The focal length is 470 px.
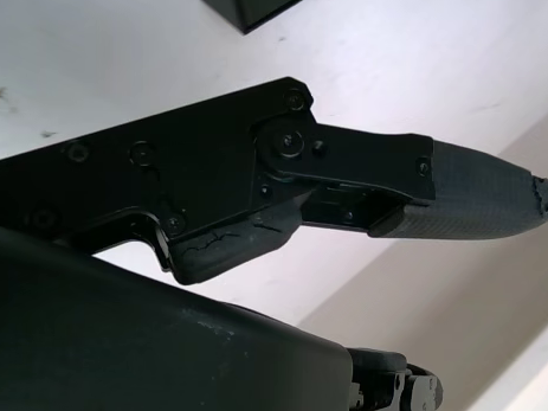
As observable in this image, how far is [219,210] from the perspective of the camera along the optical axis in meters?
0.082

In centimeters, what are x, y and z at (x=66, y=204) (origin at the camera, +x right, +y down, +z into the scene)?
(-3.2, 0.0, 7.6)

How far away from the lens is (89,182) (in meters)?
0.077

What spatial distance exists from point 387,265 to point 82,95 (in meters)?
0.761

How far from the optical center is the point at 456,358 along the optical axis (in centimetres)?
94.1

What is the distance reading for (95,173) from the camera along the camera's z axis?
0.077 meters

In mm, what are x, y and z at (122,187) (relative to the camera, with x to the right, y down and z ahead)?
(-24, -3, 78)

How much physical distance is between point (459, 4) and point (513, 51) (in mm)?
185

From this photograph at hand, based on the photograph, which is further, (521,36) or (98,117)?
(521,36)

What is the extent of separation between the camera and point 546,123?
100.1 cm

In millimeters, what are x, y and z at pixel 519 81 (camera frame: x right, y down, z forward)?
(335, -171, 613)

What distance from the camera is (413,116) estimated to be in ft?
1.591

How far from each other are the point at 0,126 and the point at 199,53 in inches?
4.07

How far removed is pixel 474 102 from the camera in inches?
22.07

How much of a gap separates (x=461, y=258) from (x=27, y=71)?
3.224 ft

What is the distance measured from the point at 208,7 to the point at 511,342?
3.062ft

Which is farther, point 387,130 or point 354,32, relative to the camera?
point 387,130

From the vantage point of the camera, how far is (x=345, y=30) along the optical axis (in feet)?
1.068

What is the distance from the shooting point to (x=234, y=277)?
1.588 ft

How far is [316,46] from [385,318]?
28.95 inches

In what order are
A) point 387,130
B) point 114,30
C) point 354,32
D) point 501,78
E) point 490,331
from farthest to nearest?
1. point 490,331
2. point 501,78
3. point 387,130
4. point 354,32
5. point 114,30

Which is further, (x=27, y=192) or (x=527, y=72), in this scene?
(x=527, y=72)

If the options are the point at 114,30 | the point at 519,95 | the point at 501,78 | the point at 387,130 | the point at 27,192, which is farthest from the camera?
the point at 519,95
